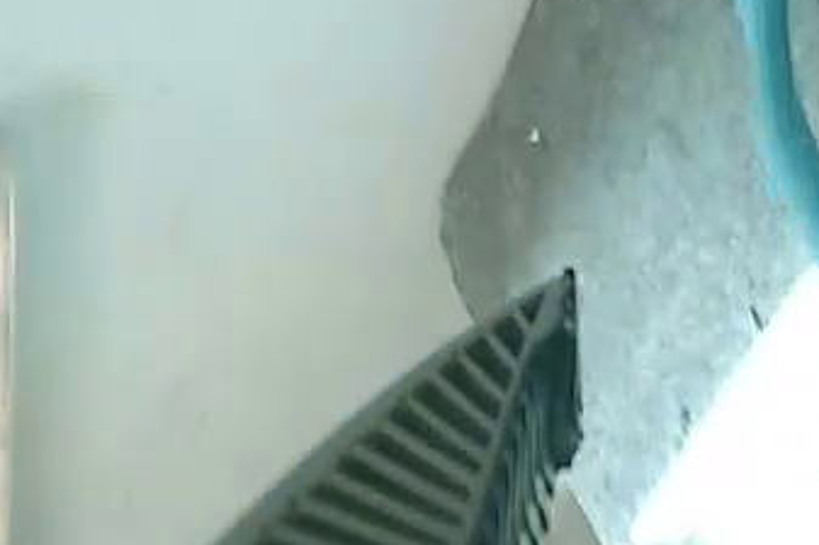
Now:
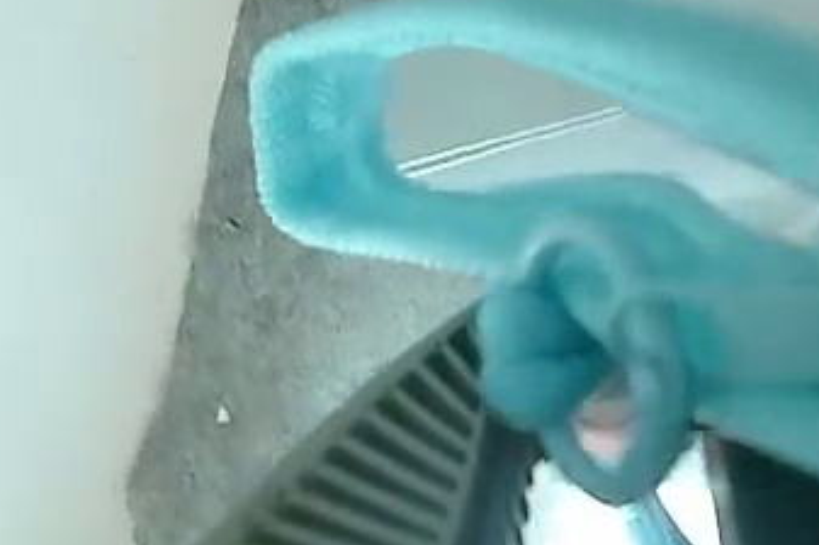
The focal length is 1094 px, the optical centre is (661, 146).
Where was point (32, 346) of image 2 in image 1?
[432, 42]
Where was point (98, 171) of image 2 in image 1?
out of view
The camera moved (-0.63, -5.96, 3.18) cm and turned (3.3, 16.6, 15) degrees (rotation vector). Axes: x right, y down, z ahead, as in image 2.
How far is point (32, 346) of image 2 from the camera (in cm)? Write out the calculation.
In image 1: (432, 42)
Lens distortion: small
Without the rotation = (432, 42) rotated by (-3.3, -16.6, -15) degrees = (60, 211)
Shift in y = 211 - 346 = -135 px
Pixels from centre = 211 - 146 = 65 px
Depth = (focal length × move down - pixels from centre × move ahead) / shift = (1094 × (-5.96) - 65 × 3.18) / (-135) = (-6520.24 - 206.7) / (-135) = -6726.94 / (-135) = 49.8 cm
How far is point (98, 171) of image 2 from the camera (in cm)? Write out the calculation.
In image 1: out of view, so can't triangulate
Depth by eye ≈ 48.3 cm
